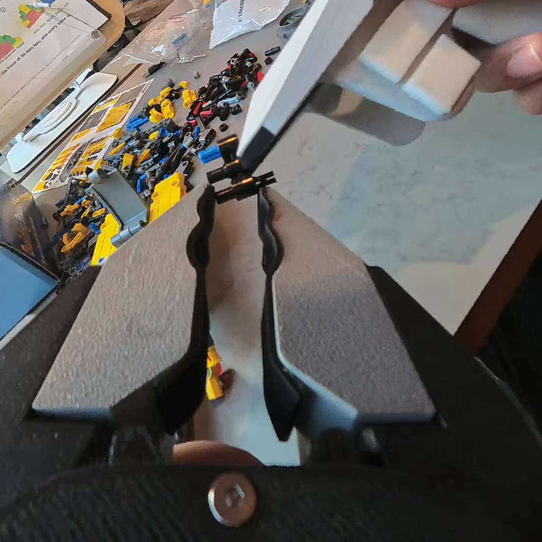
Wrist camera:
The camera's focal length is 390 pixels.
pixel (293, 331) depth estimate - 8.0 cm
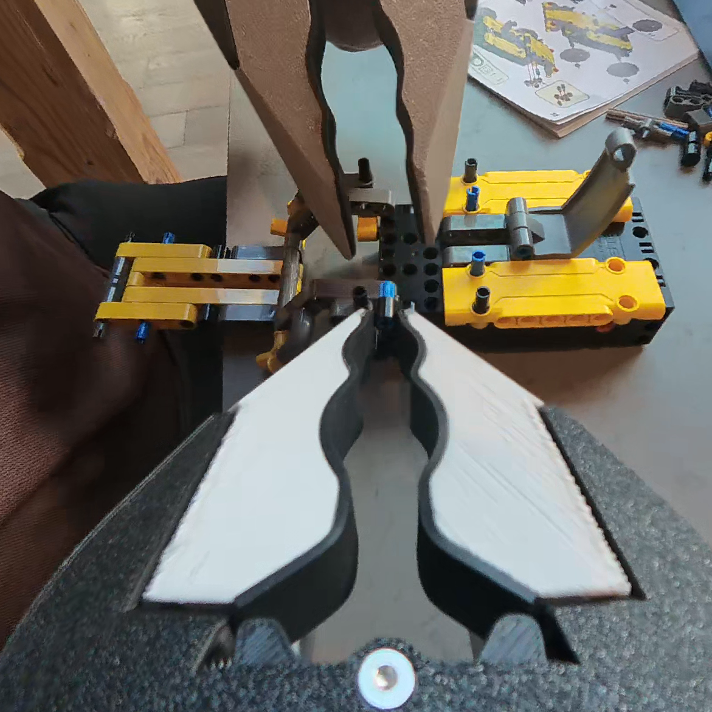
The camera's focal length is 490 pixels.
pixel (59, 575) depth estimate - 6.9 cm
